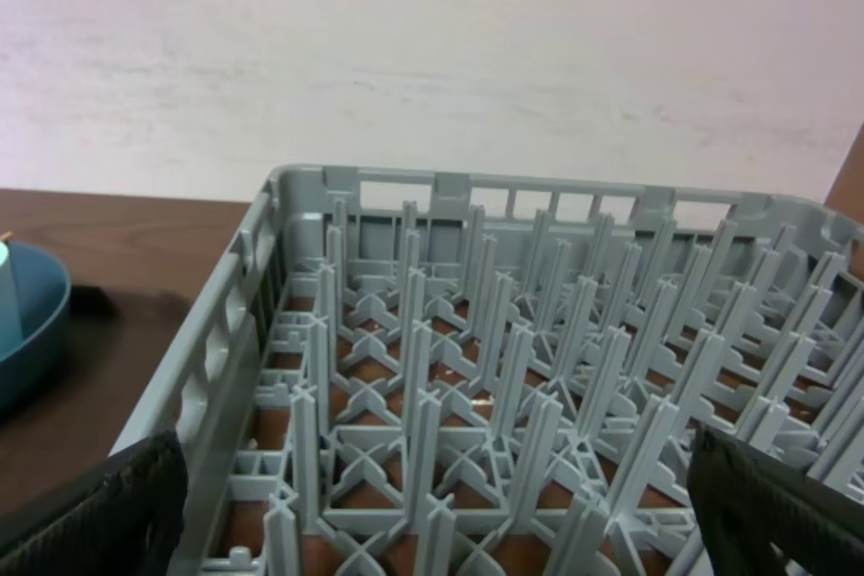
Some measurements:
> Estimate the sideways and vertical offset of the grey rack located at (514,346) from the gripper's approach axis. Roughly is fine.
5 centimetres to the right, then 7 centimetres down
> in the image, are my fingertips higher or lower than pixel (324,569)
higher
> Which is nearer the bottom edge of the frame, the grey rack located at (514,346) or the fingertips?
the fingertips
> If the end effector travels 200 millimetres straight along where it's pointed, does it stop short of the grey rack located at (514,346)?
nope
